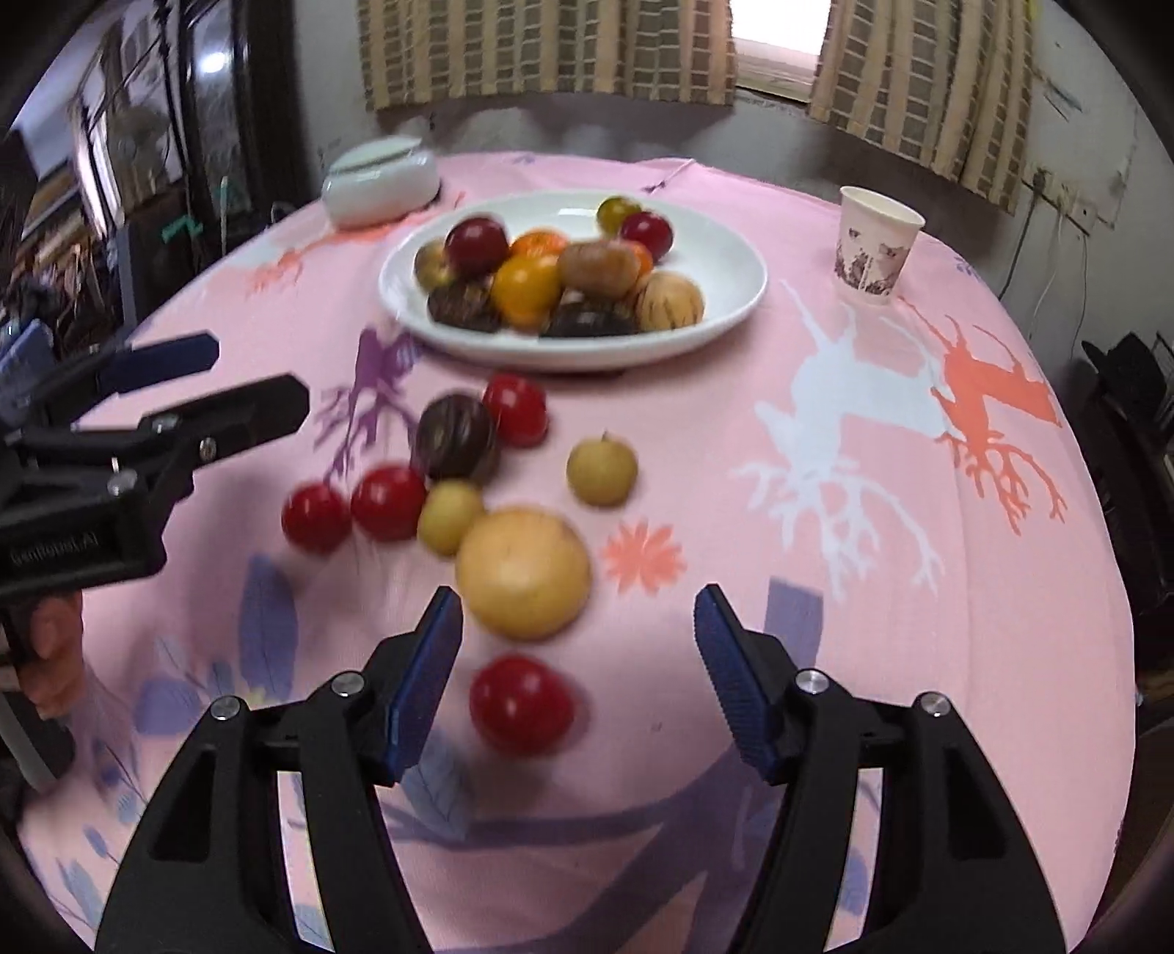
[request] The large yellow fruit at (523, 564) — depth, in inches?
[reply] The large yellow fruit at (523, 564) sits about 5.3 in away.
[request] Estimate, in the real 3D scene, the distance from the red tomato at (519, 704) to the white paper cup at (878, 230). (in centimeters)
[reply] Around 35.8 cm, point to point.
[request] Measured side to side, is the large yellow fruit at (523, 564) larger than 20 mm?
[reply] yep
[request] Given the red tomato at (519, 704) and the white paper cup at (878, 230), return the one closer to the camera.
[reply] The red tomato is in front.
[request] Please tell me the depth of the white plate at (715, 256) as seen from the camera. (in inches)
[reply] Roughly 11.5 in from the viewpoint.
